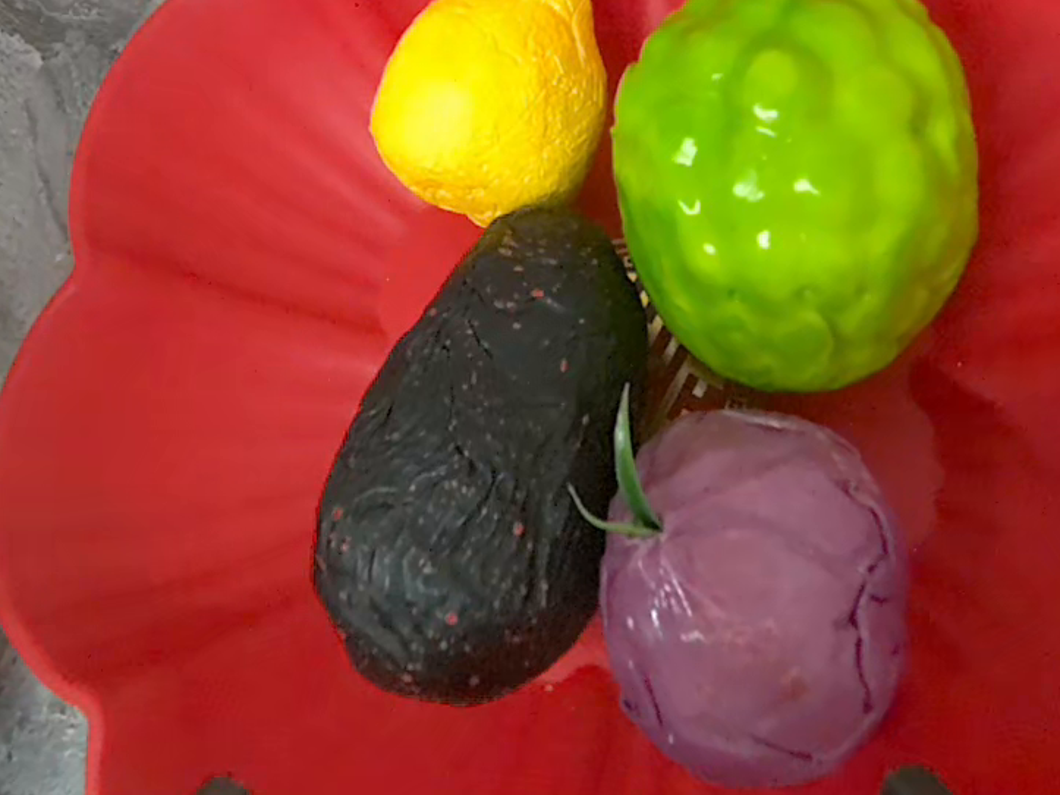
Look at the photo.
Query: Which of the dark avocado at <458, 544> or the bumpy green ball at <789, 147> would a wiper moving upward from the image's bottom border reach sooner?
Result: the dark avocado
Query: Does a tool sliding straight from the dark avocado at <458, 544> to the bumpy green ball at <789, 147> move toward the image's left edge?
Result: no
Query: If a detector's box slid from the dark avocado at <458, 544> onto the purple fruit at <751, 599> by mistake, did it slide left or right?
Result: right
